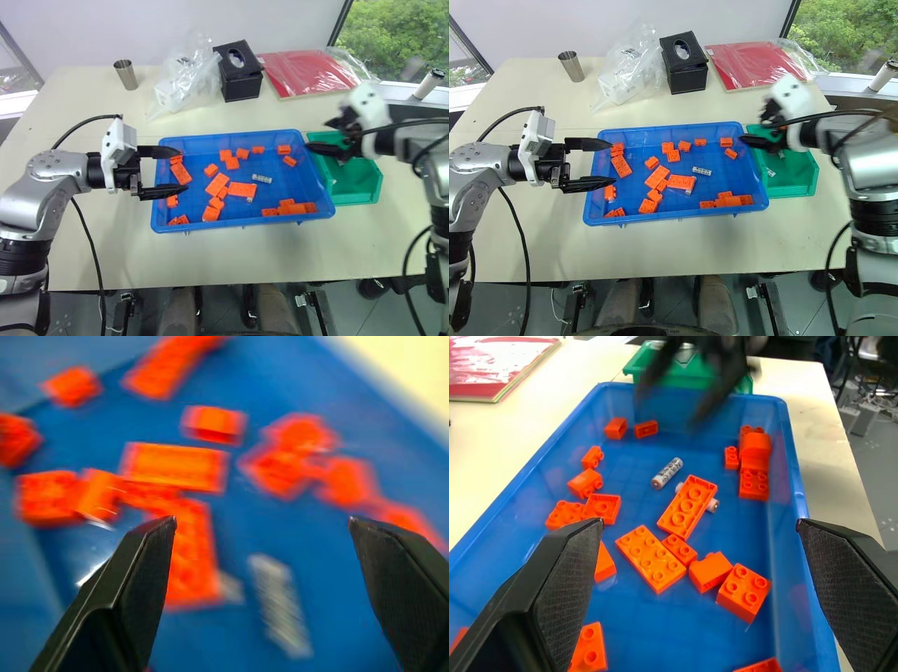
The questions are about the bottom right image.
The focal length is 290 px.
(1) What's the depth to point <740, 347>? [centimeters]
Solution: approximately 20.5 cm
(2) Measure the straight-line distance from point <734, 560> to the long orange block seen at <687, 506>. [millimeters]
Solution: approximately 66 mm
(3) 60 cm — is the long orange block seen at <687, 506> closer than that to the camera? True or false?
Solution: true
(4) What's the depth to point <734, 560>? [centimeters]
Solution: approximately 24.3 cm
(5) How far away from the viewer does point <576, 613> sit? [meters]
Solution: approximately 0.074 m
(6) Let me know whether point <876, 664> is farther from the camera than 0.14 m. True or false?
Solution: false
